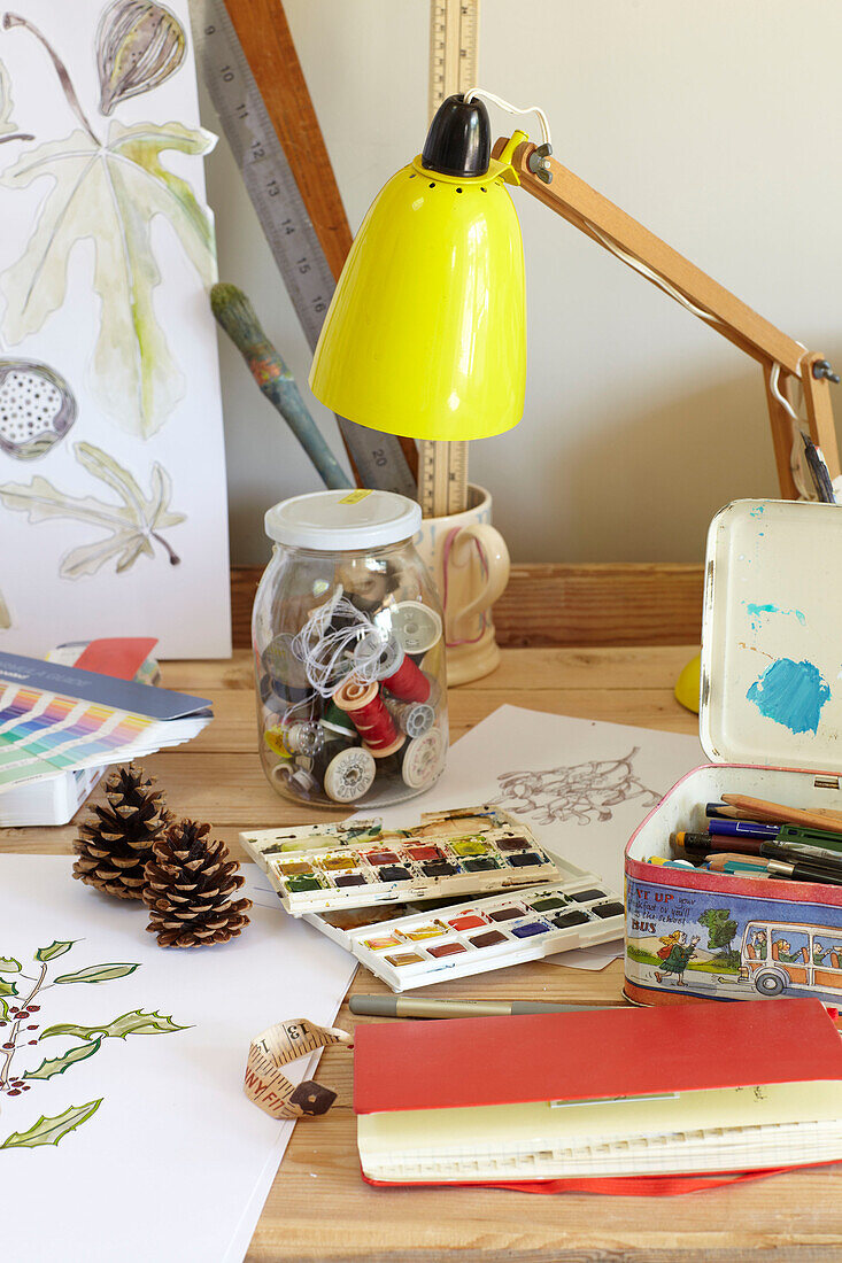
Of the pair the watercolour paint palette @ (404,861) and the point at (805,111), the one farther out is the point at (805,111).
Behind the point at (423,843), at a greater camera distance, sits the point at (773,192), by 20.4 cm.
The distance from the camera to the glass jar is 86.7 cm.
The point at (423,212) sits 76.3 cm from the camera.
